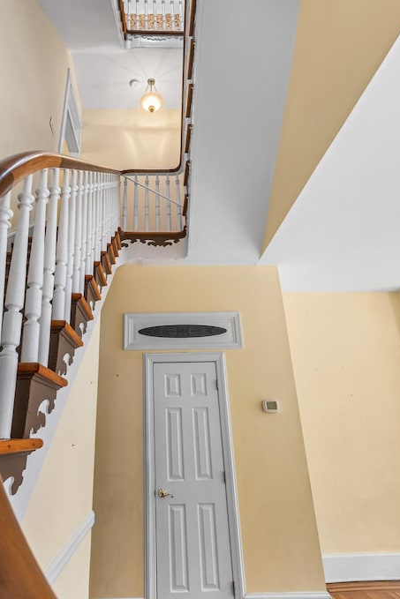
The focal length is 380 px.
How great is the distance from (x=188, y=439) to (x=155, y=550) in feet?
2.71

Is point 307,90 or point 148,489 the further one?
point 148,489

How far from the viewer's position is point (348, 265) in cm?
398

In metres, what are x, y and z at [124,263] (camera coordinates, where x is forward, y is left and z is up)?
(3.58, 0.73, 0.34)

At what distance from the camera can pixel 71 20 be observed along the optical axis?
3631 millimetres

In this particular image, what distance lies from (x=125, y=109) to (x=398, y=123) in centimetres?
420

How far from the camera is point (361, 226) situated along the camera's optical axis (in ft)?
10.5

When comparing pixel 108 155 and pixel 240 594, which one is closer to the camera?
pixel 240 594

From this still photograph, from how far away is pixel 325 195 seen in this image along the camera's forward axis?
108 inches

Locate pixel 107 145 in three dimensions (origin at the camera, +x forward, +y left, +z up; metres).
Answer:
(5.18, 1.30, 2.15)

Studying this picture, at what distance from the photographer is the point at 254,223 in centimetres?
343

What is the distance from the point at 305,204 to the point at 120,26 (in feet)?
9.71

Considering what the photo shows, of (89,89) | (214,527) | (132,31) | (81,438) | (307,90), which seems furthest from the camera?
(89,89)

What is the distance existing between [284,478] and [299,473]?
0.42ft

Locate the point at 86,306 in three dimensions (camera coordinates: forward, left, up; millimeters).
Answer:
(1639, 503, -31)

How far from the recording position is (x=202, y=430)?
3256mm

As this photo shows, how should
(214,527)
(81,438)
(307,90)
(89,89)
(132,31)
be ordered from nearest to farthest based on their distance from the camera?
(81,438)
(307,90)
(214,527)
(132,31)
(89,89)

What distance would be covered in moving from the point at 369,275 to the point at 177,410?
2534 mm

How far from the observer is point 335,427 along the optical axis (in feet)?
13.8

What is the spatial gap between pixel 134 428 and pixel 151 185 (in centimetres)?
270

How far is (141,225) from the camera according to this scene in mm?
4267

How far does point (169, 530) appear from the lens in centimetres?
296

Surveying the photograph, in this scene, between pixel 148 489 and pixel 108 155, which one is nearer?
pixel 148 489
